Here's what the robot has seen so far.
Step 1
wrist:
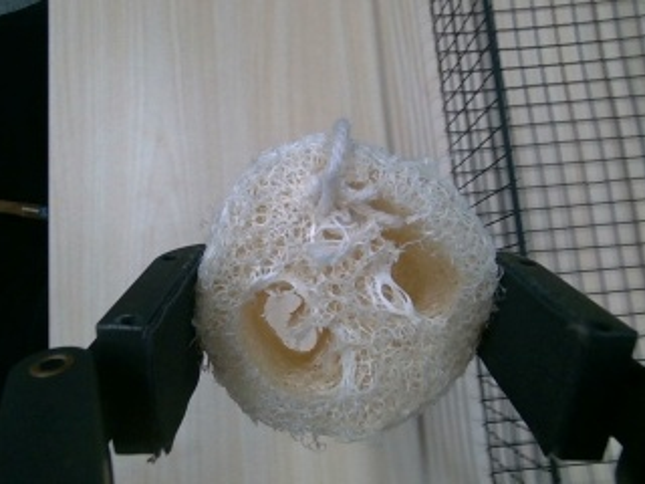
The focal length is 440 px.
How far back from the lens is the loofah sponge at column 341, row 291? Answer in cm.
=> ~7.2 centimeters
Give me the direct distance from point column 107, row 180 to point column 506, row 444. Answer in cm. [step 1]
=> ~27.6 centimeters
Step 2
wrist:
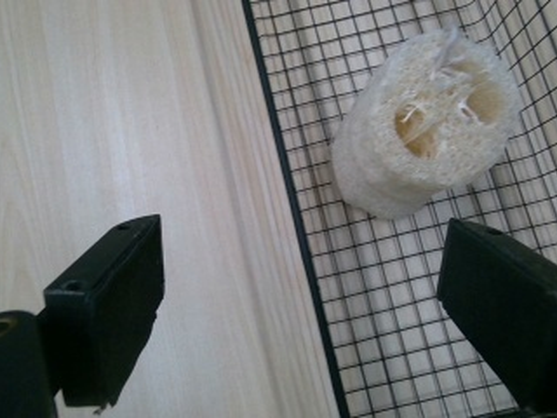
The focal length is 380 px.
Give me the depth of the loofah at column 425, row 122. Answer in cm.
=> ~15.2 centimeters
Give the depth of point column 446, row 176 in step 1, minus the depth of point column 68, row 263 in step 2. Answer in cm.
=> 4.2 centimeters
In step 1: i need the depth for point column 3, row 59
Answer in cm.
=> ~35.3 centimeters
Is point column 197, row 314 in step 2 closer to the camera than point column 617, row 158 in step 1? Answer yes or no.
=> Yes
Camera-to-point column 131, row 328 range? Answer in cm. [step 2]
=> ~7.7 centimeters
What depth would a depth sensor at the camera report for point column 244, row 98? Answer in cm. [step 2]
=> ~24.0 centimeters
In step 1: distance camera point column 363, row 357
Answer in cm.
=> ~7.3 centimeters
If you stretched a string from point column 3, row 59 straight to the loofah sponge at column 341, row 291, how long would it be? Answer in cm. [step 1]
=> ~42.4 centimeters
